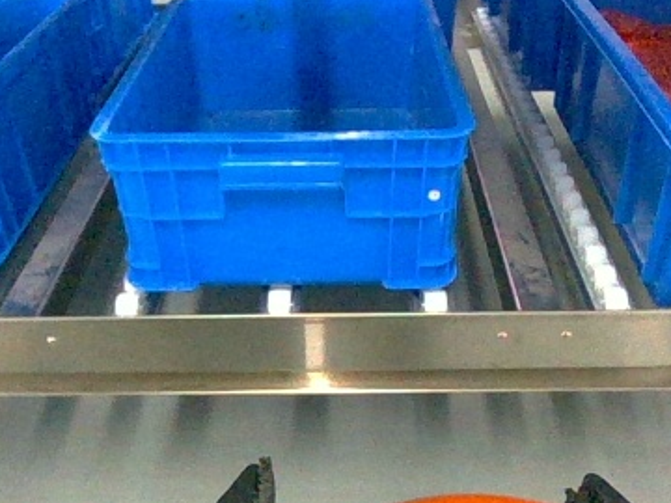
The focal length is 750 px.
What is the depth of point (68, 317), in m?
0.671
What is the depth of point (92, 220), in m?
0.810
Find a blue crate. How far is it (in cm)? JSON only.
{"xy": [250, 101], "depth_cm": 102.7}
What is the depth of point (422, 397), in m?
1.048
